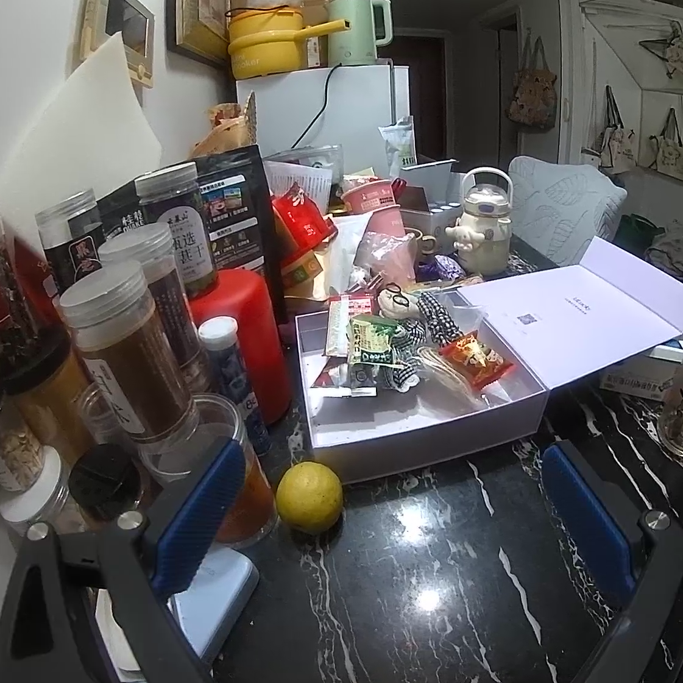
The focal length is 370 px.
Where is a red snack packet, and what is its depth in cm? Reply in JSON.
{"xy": [474, 357], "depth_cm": 37.4}
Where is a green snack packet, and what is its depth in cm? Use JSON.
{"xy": [370, 345], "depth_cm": 38.8}
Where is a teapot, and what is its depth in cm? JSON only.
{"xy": [483, 233], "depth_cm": 61.7}
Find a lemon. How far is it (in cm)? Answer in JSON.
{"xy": [309, 498], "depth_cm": 25.5}
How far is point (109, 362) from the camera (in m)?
0.166
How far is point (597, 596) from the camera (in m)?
0.204
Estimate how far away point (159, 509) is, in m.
0.070
